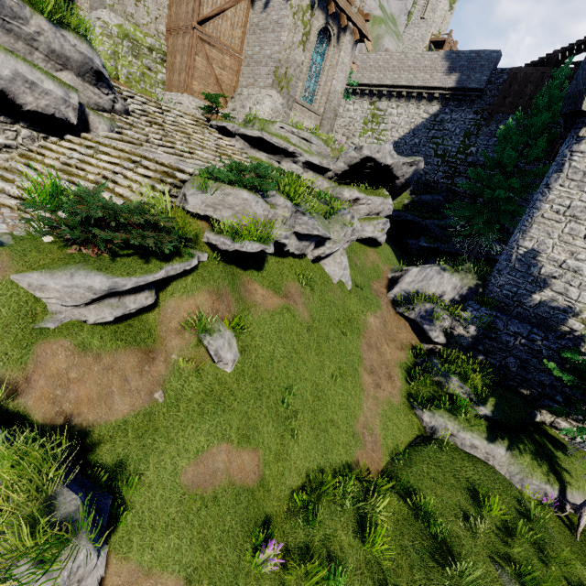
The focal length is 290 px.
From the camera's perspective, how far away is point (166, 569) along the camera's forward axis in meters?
4.85

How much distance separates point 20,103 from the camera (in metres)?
7.97

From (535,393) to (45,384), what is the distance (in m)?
15.5

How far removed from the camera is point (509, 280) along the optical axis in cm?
1237

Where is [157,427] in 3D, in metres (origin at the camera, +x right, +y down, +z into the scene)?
(-2.70, 2.66, 5.81)

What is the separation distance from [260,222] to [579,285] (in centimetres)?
1211

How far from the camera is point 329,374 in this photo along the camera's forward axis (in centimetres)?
955

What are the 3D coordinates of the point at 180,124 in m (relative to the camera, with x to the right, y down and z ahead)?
(-5.22, -7.81, 13.62)

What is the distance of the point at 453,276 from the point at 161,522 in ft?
46.7

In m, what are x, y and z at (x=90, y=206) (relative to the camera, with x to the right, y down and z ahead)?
(-3.76, -1.60, 5.43)

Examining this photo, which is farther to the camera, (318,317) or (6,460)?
(318,317)

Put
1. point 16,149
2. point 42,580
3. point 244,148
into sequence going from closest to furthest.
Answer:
point 42,580 → point 16,149 → point 244,148

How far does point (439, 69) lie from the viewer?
24.3m

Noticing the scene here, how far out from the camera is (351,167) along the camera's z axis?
1744cm

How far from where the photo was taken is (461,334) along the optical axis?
12797 millimetres

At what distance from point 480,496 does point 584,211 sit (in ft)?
34.5

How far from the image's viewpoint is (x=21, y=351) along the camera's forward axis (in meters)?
4.73

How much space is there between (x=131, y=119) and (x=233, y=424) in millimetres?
11930

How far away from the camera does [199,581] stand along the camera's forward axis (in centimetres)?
502

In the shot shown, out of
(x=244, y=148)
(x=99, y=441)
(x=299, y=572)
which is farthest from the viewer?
(x=244, y=148)

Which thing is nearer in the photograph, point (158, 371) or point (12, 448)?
point (12, 448)

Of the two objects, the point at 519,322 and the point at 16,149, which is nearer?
the point at 16,149

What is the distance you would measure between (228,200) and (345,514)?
8561 mm
